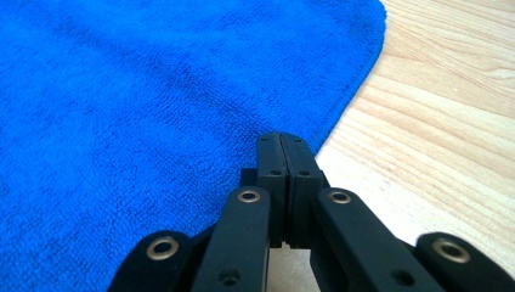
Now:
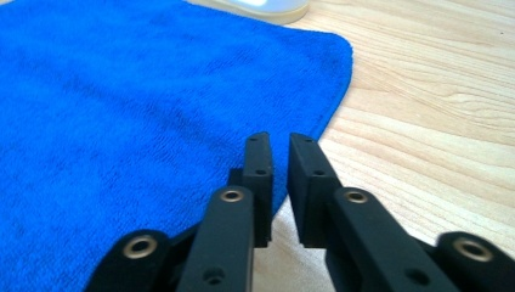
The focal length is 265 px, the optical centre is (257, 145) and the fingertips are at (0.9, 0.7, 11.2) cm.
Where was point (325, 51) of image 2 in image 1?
[356, 13]
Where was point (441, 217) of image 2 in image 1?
[477, 201]
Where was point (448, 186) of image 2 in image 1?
[486, 169]
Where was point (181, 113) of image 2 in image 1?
[189, 70]
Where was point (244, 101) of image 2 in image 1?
[261, 63]
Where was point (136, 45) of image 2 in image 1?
out of view
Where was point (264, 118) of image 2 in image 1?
[282, 84]
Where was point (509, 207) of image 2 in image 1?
out of view
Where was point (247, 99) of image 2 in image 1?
[264, 61]
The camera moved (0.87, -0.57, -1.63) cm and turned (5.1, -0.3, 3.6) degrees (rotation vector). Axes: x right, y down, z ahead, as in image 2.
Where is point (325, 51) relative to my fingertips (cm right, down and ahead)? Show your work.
In image 1: (356, 13)
Lens distortion: small
With the camera's turn undone = (356, 13) rotated by (-5.1, 0.3, -3.6) degrees = (346, 35)
Disparity in x = 346 - 325 = 21 px
Pixels from centre = 346 - 257 = 89 px
Depth = (focal length * move right - pixels from centre * move ahead) / disparity = (265 * 0.87 - 89 * (-1.63)) / 21 = (230.55 - (-145.07)) / 21 = 375.62 / 21 = 17.9 cm
Right of the camera = (x - centre x) * depth / focal length = (325 - 257) * 17.9 / 265 = 4.6 cm
Down from the camera = (y - centre y) * depth / focal length = (51 - 145) * 17.9 / 265 = -6.3 cm
Offset = (right, down, depth) - fingertips = (4.6, -6.3, 17.9) - (0.9, 0.7, 11.2) = (3.7, -7.0, 6.7) cm
Would closing now pinch that exact spot? no
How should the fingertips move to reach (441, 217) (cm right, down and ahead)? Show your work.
In image 1: (477, 201)
Lens distortion: small
With the camera's turn undone = (477, 201) rotated by (-5.1, 0.3, -3.6) degrees = (488, 212)
Disparity in x = 488 - 441 = 47 px
Pixels from centre = 488 - 257 = 231 px
Depth = (focal length * move right - pixels from centre * move ahead) / disparity = (265 * 0.87 - 231 * (-1.63)) / 47 = (230.55 - (-376.53)) / 47 = 607.08 / 47 = 12.9 cm
Right of the camera = (x - centre x) * depth / focal length = (441 - 257) * 12.9 / 265 = 9.0 cm
Down from the camera = (y - centre y) * depth / focal length = (217 - 145) * 12.9 / 265 = 3.5 cm
Offset = (right, down, depth) - fingertips = (9.0, 3.5, 12.9) - (0.9, 0.7, 11.2) = (8.1, 2.8, 1.7) cm
Would closing now pinch that exact spot? no
